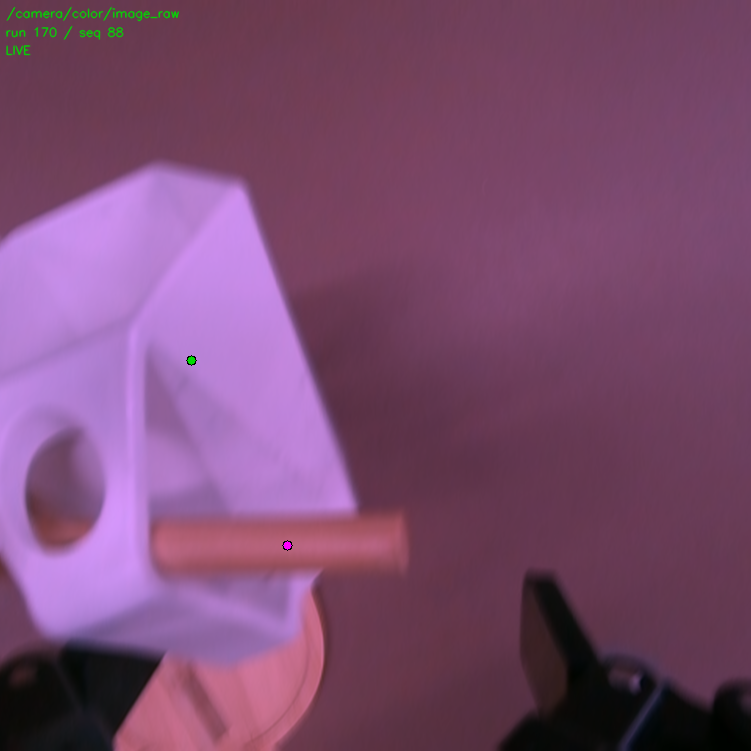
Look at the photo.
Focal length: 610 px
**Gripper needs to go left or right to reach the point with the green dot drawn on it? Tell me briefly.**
Pretty sure it's left.

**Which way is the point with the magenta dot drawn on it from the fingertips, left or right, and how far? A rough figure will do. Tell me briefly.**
5 millimetres to the left or so.

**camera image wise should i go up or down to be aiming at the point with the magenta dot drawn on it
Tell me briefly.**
That's a move up.

